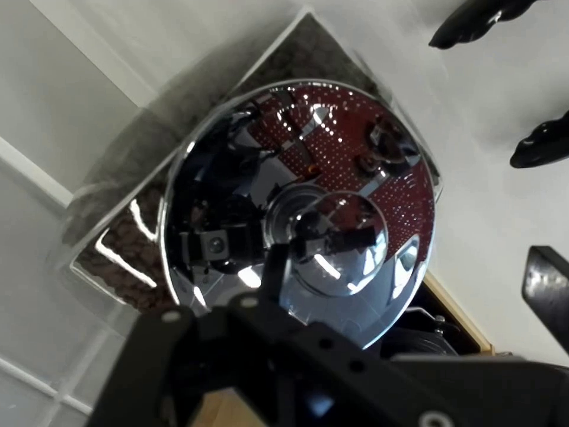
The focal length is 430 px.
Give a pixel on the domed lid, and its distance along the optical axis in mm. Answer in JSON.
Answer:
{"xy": [298, 178], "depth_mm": 187}

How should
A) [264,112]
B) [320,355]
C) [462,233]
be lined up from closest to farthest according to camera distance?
[320,355]
[264,112]
[462,233]

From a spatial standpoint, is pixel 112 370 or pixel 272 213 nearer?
pixel 112 370

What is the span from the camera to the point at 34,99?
0.310 metres

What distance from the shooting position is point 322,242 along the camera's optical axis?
178mm

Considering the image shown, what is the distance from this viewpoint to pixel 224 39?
0.309 m

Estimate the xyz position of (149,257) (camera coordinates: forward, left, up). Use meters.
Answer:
(0.201, 0.060, -0.020)

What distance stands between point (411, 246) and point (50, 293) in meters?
0.236

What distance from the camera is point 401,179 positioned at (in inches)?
7.86

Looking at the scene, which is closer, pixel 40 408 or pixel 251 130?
pixel 251 130

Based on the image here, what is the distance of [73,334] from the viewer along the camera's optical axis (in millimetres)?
306

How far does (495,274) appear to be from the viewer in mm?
392

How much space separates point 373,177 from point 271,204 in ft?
0.160

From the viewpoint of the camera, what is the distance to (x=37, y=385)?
0.280m

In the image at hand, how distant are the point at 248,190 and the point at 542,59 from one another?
0.206 m

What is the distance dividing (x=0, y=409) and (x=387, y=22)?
32.2cm

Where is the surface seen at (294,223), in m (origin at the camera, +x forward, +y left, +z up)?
(0.180, -0.004, -0.004)

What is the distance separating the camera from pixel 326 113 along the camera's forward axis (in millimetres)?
183
